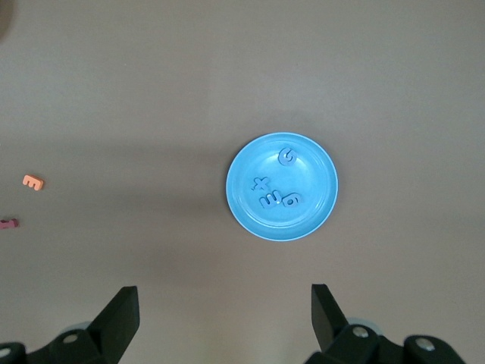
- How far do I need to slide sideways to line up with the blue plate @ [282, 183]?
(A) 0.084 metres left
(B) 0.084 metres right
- (B)
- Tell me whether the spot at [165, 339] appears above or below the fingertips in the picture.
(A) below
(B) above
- (A)
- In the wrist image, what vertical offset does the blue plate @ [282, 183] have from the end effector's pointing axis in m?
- 0.015 metres up.
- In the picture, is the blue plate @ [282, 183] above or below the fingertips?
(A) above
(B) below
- (A)
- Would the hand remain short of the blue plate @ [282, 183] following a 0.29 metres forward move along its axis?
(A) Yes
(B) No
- (A)
